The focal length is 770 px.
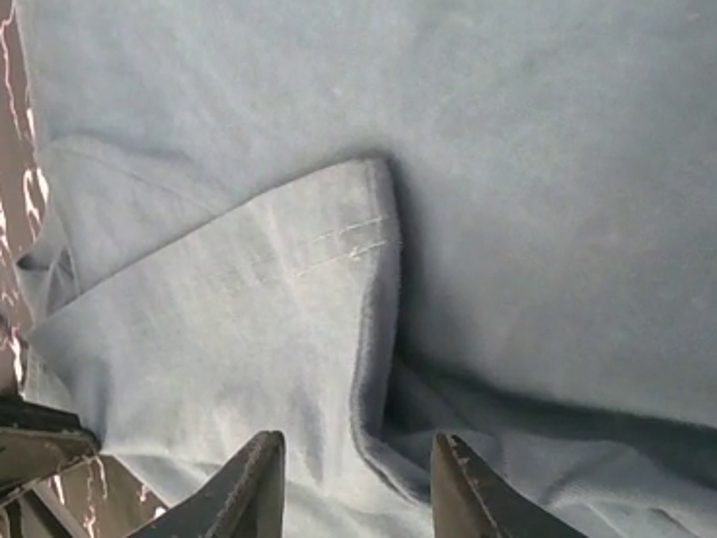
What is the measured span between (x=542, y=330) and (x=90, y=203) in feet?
0.607

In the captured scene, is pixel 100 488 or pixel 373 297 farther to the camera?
pixel 100 488

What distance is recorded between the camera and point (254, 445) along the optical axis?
13.4cm

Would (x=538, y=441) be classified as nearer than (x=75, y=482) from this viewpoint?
Yes

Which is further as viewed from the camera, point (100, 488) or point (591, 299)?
point (100, 488)

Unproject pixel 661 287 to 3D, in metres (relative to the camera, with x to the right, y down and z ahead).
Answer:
(0.057, 0.004, 0.144)

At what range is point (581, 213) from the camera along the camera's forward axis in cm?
15.3

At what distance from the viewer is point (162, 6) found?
8.78 inches

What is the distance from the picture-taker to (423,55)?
0.167m

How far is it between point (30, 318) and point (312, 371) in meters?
0.235

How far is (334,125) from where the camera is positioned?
0.636 feet

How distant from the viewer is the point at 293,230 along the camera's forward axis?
21.0 centimetres

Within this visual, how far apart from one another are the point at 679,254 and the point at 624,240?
0.036 feet

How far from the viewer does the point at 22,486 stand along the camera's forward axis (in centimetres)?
30.1

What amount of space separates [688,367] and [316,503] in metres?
0.139

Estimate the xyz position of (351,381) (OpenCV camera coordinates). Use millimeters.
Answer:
(-2, 30, 200)

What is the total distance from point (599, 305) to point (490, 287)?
0.027 meters

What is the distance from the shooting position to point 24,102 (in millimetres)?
334

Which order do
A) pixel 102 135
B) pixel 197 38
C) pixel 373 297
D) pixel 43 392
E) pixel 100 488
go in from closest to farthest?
pixel 373 297
pixel 197 38
pixel 102 135
pixel 43 392
pixel 100 488

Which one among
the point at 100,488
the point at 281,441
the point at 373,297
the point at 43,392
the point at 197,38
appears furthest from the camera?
the point at 100,488

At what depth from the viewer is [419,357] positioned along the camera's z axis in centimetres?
19.3

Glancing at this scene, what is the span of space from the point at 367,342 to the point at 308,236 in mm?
36

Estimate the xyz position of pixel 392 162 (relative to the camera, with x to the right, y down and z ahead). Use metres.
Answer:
(0.008, -0.025, 0.184)
